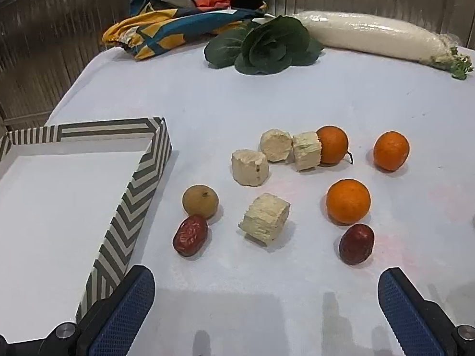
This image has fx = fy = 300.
Which would survive longer if the image were gradually cropped from the left: the red date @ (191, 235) or the long white radish?
The long white radish.
Would sliding the red date a little rightward in the image bring it nearer to the long white radish?
Yes.
Moving the striped tray @ (114, 254) the greatest distance sideways to touch a side border, which border, right or left, would it touch?
Right.
To get rid of the part of the striped tray @ (114, 254) with a single half-width crop, which side should I cut away, left or right?
Left.
